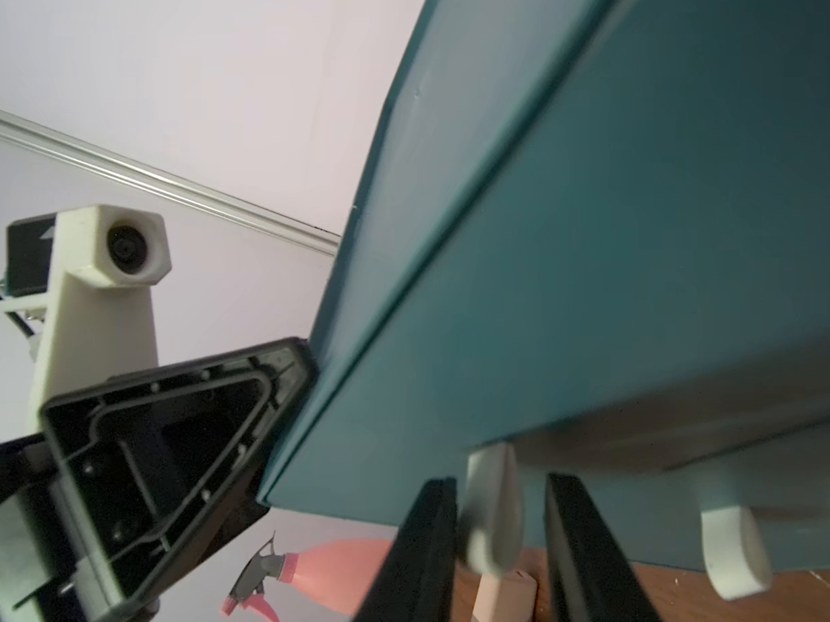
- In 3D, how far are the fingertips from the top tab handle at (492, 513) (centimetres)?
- 1.0 centimetres
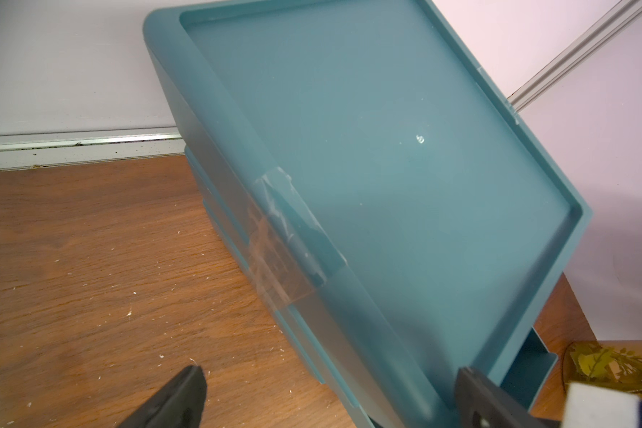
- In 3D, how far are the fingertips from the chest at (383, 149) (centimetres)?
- 9.7 centimetres
